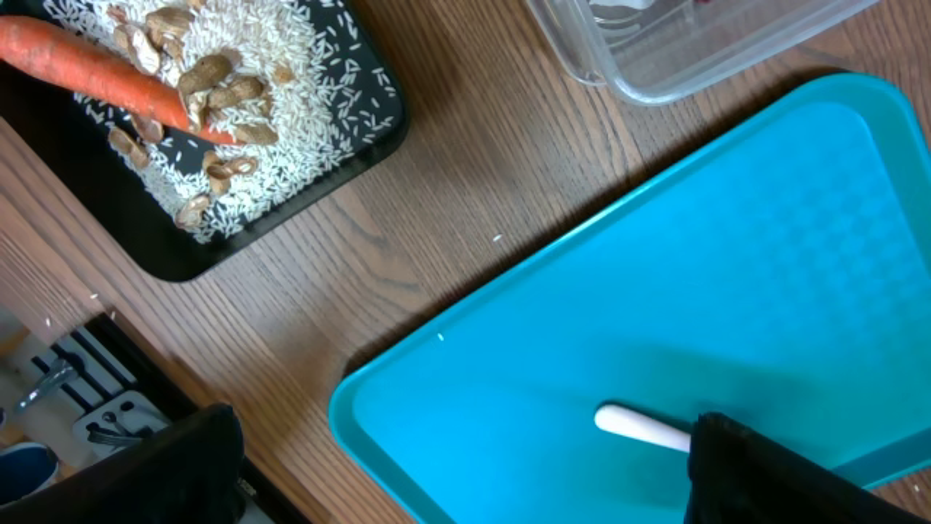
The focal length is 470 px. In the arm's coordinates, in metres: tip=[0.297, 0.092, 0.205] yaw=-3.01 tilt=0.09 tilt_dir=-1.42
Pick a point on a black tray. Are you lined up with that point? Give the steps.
Black tray: pixel (40, 109)
Spot straight below the gripper: (467, 195)
Error right in the picture ~ -0.250 m
Error up in the picture ~ 0.050 m
Picture right, in the arm's axes = (cos(yaw), sin(yaw)) = (cos(-3.01), sin(-3.01)) = (-0.991, -0.131)
Picture up, in the arm's axes = (-sin(yaw), cos(yaw)) = (0.131, -0.991)
Move = error right * picture right + error up * picture up = -0.250 * (-0.991, -0.131) + 0.050 * (0.131, -0.991) = (0.254, -0.017) m
Target = tip + move = (0.297, 0.092) + (0.254, -0.017) = (0.551, 0.075) m
Length of the move = sqrt(0.254**2 + (-0.017)**2) = 0.255 m
Lined up (within 0.02 m)? 0.255 >= 0.02, so no
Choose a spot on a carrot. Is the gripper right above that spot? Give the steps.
Carrot: pixel (53, 56)
Spot straight below the gripper: (467, 195)
Error right in the picture ~ -0.218 m
Error up in the picture ~ 0.078 m
Picture right, in the arm's axes = (cos(yaw), sin(yaw)) = (cos(-3.01), sin(-3.01)) = (-0.991, -0.131)
Picture up, in the arm's axes = (-sin(yaw), cos(yaw)) = (0.131, -0.991)
Move = error right * picture right + error up * picture up = -0.218 * (-0.991, -0.131) + 0.078 * (0.131, -0.991) = (0.226, -0.049) m
Target = tip + move = (0.297, 0.092) + (0.226, -0.049) = (0.523, 0.043) m
Length of the move = sqrt(0.226**2 + (-0.049)**2) = 0.231 m
Lined up (within 0.02 m)? 0.231 >= 0.02, so no
